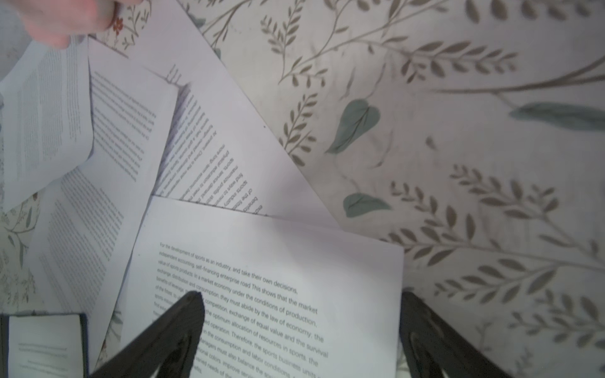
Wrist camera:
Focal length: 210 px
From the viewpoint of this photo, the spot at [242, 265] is 13.7 centimetres away.
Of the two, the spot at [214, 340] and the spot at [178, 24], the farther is the spot at [178, 24].
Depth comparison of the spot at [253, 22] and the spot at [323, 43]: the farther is the spot at [253, 22].
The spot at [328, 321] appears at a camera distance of 11.1 centimetres.
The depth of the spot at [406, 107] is 10.2 centimetres.
